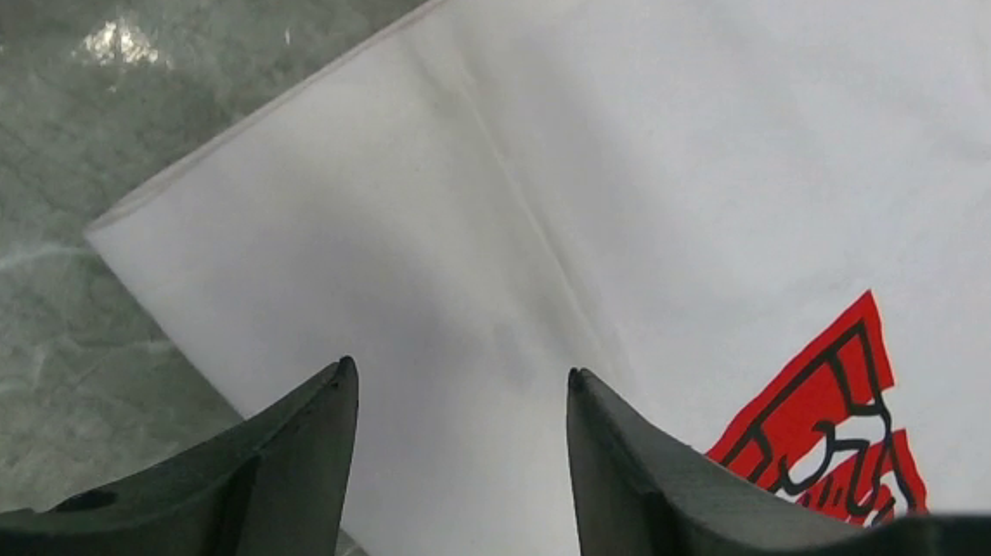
[INFO] the white cloth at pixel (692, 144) ahead of fingertips along the gripper's axis: 0.135 m.
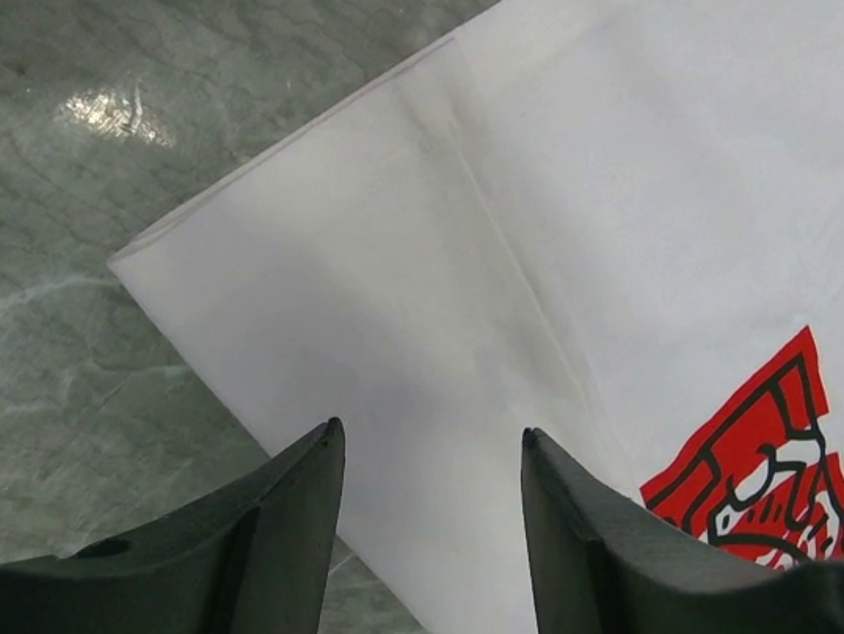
[INFO] the white cloth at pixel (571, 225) ahead of fingertips along the gripper's axis: 0.120 m.
